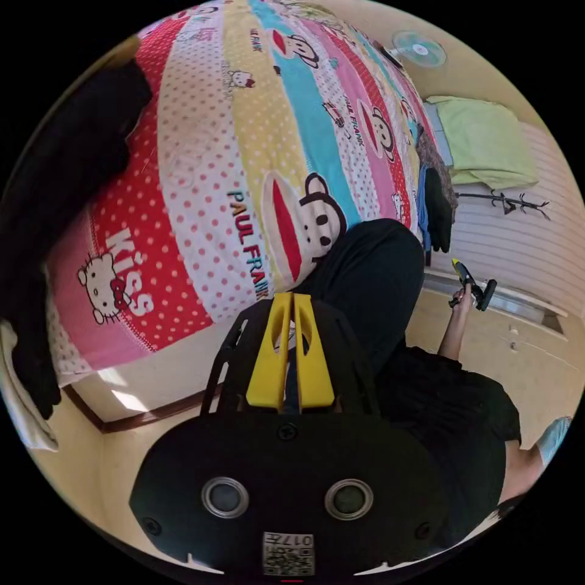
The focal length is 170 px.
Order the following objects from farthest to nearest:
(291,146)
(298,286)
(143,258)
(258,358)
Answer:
(298,286) → (291,146) → (143,258) → (258,358)

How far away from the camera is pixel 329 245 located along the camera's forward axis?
0.292 m

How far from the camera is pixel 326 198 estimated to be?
26.0cm

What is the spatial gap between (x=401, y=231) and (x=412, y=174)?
0.465 meters

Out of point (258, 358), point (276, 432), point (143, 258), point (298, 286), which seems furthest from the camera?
point (298, 286)

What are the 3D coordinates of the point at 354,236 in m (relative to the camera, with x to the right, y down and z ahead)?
(0.097, -0.102, 0.260)

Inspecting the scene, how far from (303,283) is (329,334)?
0.868ft

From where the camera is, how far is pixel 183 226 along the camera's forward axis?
16.5cm

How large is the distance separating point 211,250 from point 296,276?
5.69 inches

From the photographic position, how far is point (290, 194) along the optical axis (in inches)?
8.84

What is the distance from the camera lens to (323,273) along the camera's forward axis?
0.297 m

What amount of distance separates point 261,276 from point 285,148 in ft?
0.663

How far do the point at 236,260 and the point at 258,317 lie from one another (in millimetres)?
140

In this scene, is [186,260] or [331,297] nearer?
[186,260]

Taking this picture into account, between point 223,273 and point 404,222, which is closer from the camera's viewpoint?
point 223,273

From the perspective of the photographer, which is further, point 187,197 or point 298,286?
point 298,286

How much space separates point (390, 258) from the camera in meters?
0.223

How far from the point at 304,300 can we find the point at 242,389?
0.230 ft

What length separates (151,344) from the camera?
18.8 cm

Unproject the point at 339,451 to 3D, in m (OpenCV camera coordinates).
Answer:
(0.014, 0.047, 0.040)

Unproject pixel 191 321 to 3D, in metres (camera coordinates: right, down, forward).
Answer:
(-0.145, 0.031, 0.213)

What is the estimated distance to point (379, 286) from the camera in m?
0.230

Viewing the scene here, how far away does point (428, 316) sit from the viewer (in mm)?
1111
